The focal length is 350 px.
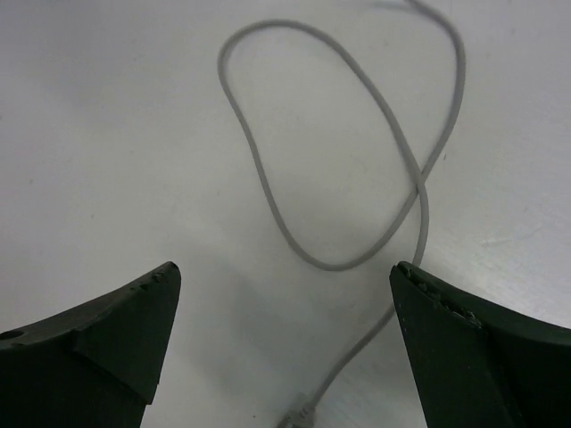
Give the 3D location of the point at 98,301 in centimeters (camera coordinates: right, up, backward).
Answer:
(-5.4, -2.4, -10.0)

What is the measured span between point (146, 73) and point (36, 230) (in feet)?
0.534

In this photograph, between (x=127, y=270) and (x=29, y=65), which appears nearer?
(x=127, y=270)

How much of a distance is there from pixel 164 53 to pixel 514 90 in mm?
260

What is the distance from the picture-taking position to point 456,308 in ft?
0.306

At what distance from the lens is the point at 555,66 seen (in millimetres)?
193

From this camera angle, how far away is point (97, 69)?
0.313 meters

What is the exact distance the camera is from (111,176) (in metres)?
0.280

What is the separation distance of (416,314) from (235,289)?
13.3 centimetres

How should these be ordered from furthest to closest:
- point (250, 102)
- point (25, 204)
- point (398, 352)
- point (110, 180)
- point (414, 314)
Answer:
point (25, 204), point (110, 180), point (250, 102), point (398, 352), point (414, 314)

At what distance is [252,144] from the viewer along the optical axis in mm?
246

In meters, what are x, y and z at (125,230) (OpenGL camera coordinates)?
(-0.124, -0.010, -0.265)

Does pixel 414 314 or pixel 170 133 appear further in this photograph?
pixel 170 133

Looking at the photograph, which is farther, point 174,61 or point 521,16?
point 174,61

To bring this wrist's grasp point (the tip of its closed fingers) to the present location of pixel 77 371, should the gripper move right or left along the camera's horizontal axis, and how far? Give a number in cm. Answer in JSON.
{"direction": "left", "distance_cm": 4.4}

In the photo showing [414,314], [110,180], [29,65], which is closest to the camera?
[414,314]

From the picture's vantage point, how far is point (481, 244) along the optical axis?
0.187m

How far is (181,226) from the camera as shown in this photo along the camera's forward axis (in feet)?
0.821

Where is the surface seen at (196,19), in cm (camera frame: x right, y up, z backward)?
(-7.6, 16.5, -28.7)

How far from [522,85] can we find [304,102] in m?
0.130

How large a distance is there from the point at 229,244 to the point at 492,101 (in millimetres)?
183

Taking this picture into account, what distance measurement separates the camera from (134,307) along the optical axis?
10.3cm

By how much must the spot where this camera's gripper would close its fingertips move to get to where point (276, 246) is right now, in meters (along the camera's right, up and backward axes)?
(-0.006, 0.005, -0.076)

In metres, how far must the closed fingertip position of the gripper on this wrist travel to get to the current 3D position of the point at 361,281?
0.072

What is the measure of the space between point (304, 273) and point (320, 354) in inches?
1.88

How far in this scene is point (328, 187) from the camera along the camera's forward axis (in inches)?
8.72

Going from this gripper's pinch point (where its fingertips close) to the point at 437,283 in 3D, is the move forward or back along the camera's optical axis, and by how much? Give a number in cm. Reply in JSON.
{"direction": "back", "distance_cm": 3.6}
